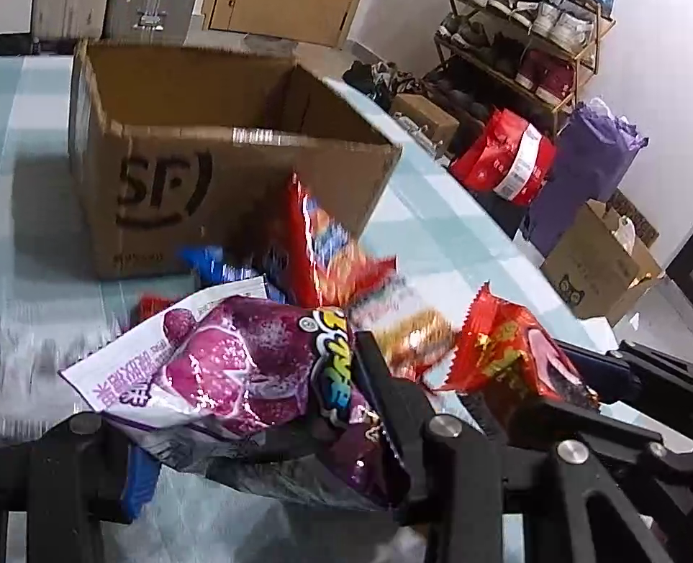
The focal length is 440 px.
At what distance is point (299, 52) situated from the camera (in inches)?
86.30

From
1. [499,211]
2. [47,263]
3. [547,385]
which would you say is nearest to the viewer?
[547,385]

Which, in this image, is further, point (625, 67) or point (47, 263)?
point (625, 67)

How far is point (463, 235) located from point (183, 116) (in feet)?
0.999

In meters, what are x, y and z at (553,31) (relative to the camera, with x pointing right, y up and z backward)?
(0.791, 0.843, -1.283)

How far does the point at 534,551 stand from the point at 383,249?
0.329 meters

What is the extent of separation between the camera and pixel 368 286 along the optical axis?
0.899 ft

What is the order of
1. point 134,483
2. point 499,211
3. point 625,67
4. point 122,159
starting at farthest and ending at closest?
point 625,67 → point 499,211 → point 122,159 → point 134,483

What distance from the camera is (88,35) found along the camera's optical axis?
1.290m

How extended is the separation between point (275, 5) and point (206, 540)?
100.88 inches

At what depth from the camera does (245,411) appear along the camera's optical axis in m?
0.085

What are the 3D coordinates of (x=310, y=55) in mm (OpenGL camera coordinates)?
(-165, 1237, -2212)

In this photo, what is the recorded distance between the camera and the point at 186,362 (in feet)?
0.284

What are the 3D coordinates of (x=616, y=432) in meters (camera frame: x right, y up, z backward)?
(0.087, -0.049, -0.116)

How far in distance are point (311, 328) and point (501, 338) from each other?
0.075 meters

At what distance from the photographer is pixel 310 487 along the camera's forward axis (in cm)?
9.2

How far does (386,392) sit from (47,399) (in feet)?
0.447

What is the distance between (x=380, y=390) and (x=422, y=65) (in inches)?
95.42

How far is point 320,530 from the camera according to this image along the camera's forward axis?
204 millimetres

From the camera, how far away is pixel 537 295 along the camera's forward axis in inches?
17.49

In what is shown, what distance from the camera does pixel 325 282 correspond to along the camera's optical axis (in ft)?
0.791

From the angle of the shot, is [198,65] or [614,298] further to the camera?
[614,298]

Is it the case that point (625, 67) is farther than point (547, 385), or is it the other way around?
point (625, 67)
